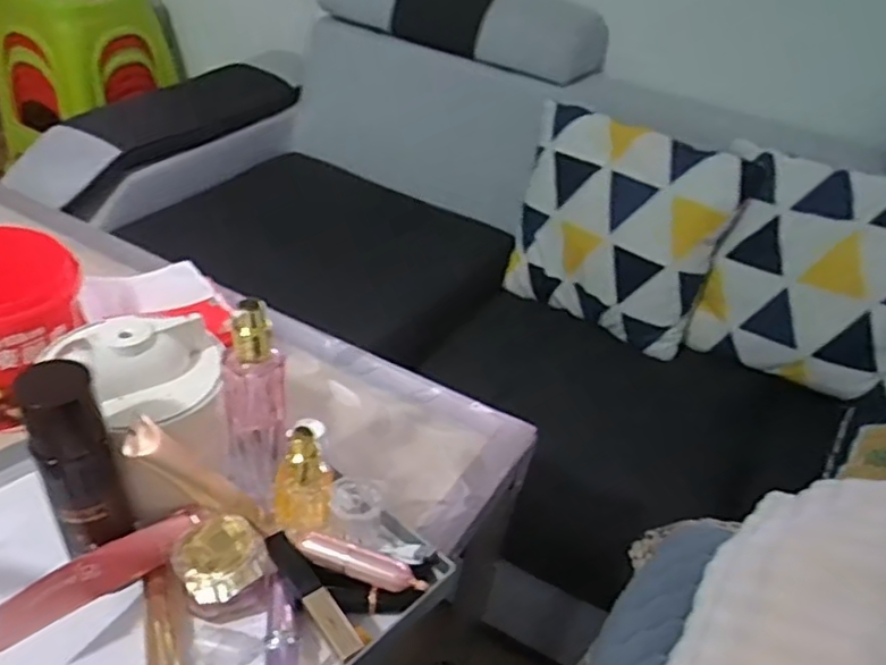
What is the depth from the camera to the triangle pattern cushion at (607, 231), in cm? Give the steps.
Opposite edges: (651, 129), (590, 323)
Actual size across the view ≈ 33.9 cm
Size in pixels = √((651 − 590)² + (323 − 129)²) = 203 px
Focal length ≈ 730 px
Distance from the camera = focal length × actual size ÷ size in pixels = 730 × 33.9 ÷ 203 = 121.9 cm
